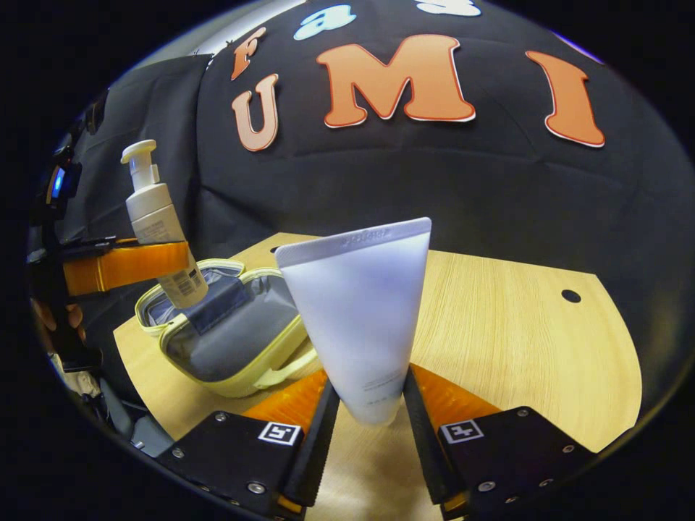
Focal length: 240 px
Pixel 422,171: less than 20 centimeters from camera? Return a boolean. False
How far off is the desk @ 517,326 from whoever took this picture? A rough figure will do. 32 centimeters
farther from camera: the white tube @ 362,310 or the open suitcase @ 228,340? The open suitcase
